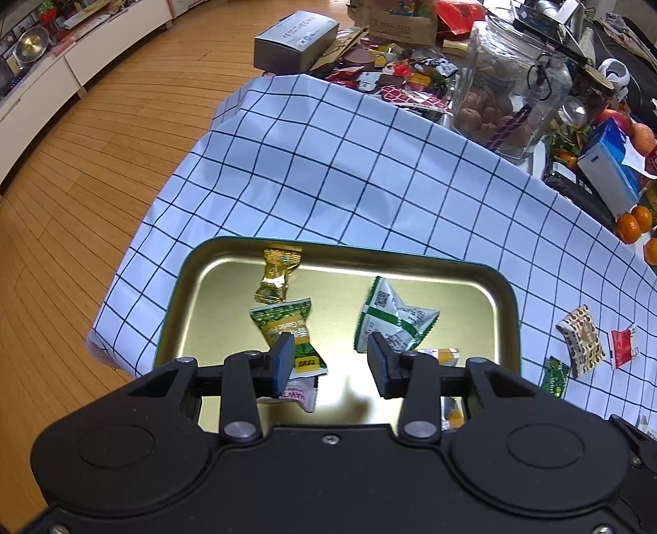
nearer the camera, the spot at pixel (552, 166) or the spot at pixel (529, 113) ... spot at pixel (529, 113)
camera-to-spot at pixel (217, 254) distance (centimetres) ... 28.6
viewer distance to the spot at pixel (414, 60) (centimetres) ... 38.0
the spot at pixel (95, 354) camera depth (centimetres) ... 34.1
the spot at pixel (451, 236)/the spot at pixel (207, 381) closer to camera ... spot at pixel (207, 381)
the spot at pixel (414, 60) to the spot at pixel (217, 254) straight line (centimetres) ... 39.9
